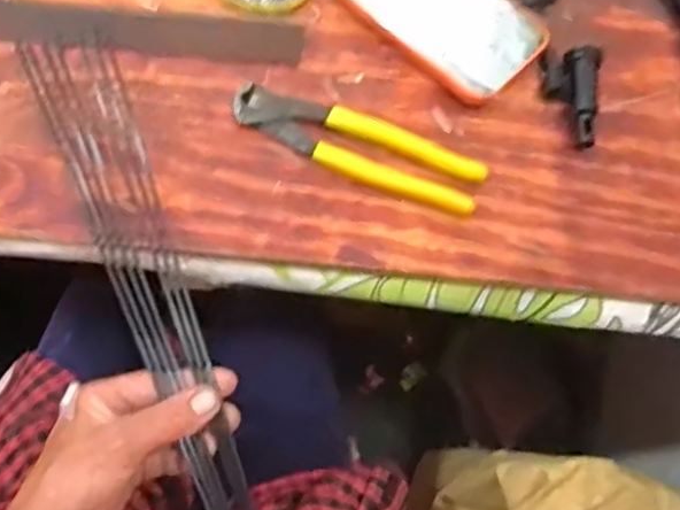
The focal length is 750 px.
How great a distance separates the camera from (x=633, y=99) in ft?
1.780

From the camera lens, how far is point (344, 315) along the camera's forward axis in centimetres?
123.4

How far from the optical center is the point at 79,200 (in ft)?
1.501

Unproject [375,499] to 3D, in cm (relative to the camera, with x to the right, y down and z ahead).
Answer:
(2.2, 18.1, 56.2)

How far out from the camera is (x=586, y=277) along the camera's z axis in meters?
0.506

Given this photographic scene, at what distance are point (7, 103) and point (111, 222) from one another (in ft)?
0.370

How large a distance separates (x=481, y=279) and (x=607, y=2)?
0.245 m

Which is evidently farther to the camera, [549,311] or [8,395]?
[8,395]

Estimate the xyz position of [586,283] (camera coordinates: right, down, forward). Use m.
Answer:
(0.152, 0.018, 0.507)

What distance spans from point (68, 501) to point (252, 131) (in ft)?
0.838

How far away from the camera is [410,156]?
504mm

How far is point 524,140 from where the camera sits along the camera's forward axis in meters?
0.526

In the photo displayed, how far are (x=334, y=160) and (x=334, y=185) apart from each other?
0.017m

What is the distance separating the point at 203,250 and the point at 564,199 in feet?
0.779

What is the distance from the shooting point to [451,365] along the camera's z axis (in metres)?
1.234

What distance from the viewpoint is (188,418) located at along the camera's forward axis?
41.2 centimetres

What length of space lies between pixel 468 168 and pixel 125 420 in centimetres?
27.2

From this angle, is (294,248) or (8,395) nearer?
(294,248)

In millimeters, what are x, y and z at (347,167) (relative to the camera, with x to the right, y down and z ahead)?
(1, -57, 494)

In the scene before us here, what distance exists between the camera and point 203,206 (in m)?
0.473
